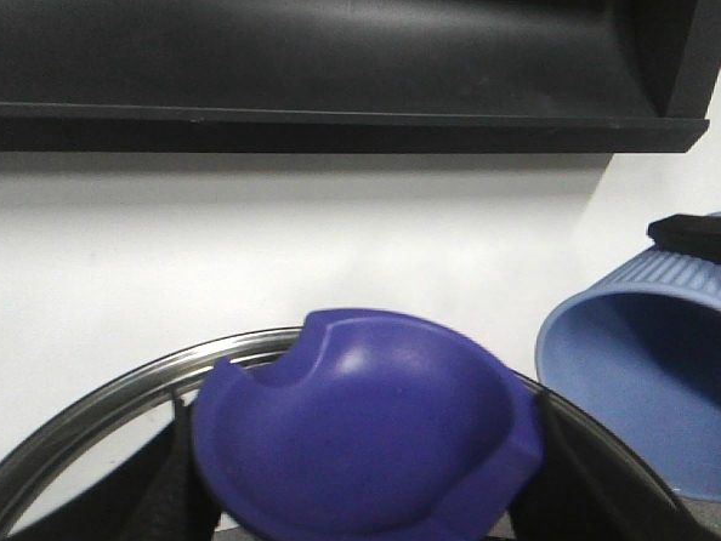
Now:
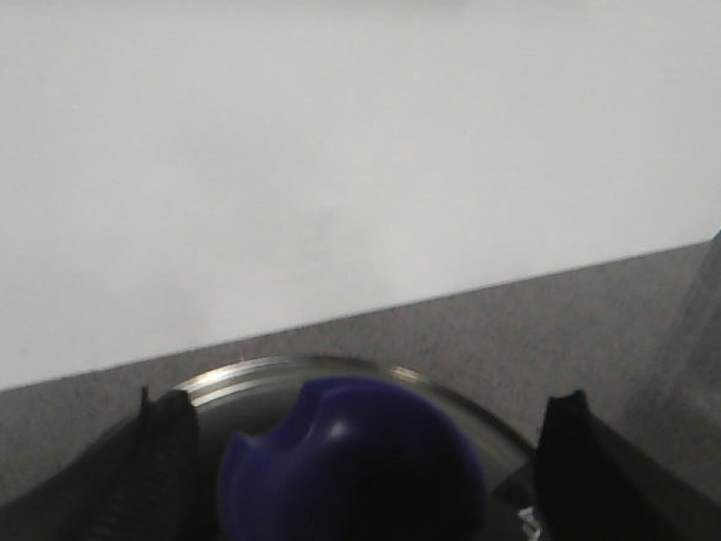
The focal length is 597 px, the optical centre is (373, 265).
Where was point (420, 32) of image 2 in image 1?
[539, 242]
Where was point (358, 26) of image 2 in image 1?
[489, 242]
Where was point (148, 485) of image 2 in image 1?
on the gripper
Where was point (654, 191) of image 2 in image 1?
out of view
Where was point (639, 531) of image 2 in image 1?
on the gripper
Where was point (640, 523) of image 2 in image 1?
on the gripper
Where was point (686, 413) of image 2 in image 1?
out of view
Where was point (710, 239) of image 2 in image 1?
out of view
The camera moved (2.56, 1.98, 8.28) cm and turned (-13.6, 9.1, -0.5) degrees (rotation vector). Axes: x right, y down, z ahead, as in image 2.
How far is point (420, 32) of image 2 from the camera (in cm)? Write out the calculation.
Match in image 1: (539, 242)
Lens distortion: small
Without the rotation = (539, 242) rotated by (13.6, -9.1, 0.5) degrees = (445, 100)
Parallax in y = 100 − 32 = 68 px
Pixels from centre = 100 − 265 = -165 px
Depth = (focal length × move down − pixels from centre × move ahead) / parallax = (597 × 1.98 − (-165) × 8.28) / 68 = (1182.06 − (-1366.2)) / 68 = 2548.26 / 68 = 37.5 cm
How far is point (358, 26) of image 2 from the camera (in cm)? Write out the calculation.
Match in image 1: (489, 242)
Lens distortion: small
Without the rotation = (489, 242) rotated by (13.6, -9.1, 0.5) degrees = (396, 98)
Parallax in y = 98 − 26 = 72 px
Pixels from centre = 98 − 265 = -167 px
Depth = (focal length × move down − pixels from centre × move ahead) / parallax = (597 × 1.98 − (-167) × 8.28) / 72 = (1182.06 − (-1382.76)) / 72 = 2564.82 / 72 = 35.6 cm
